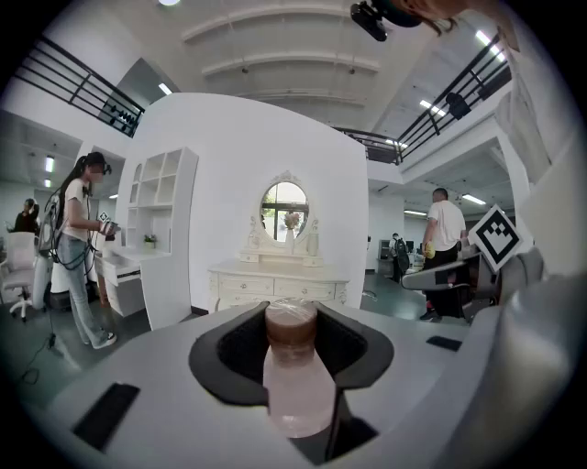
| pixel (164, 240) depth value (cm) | 134 |
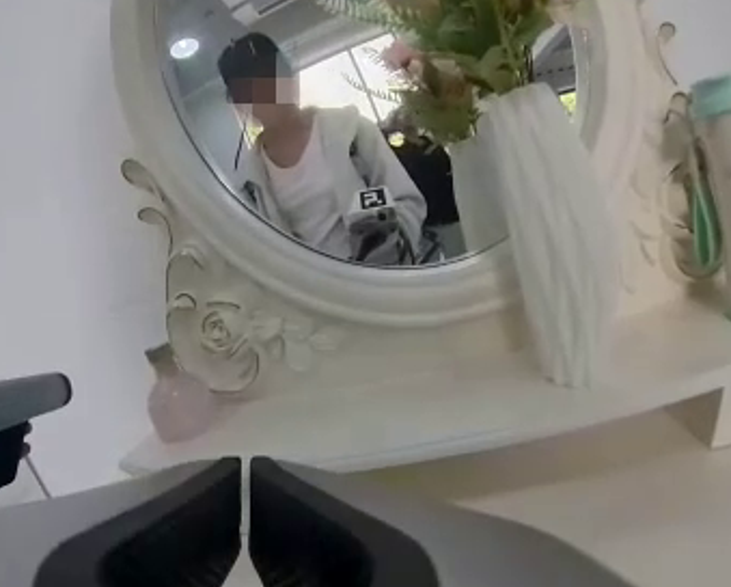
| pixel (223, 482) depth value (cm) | 8 |
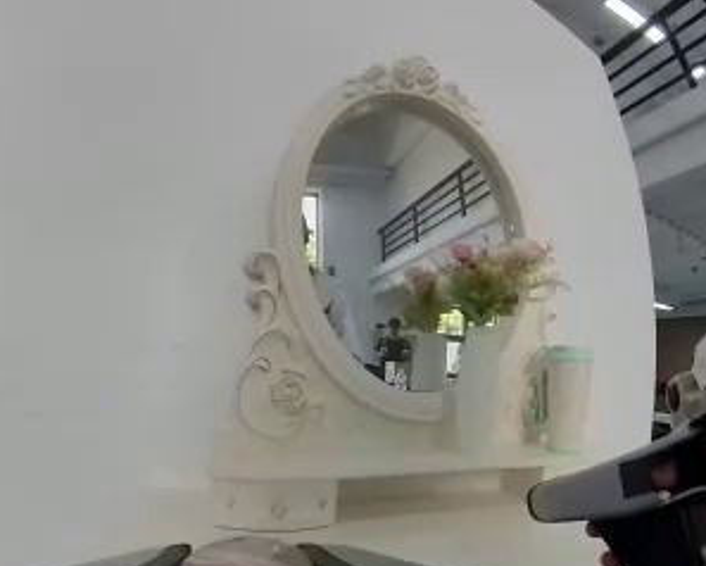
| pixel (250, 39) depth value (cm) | 70 |
